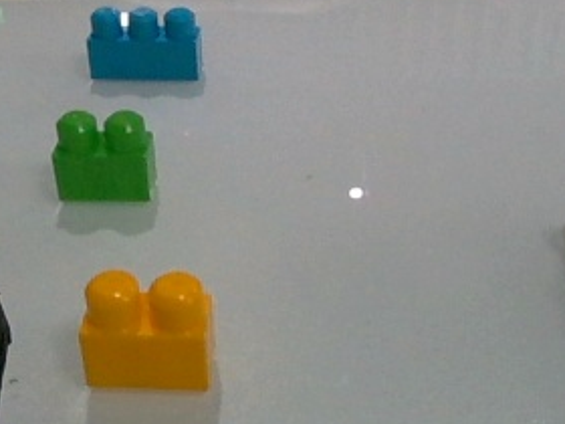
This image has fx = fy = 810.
The breadth of the yellow block @ column 146, row 332 is about 2.5 inches.
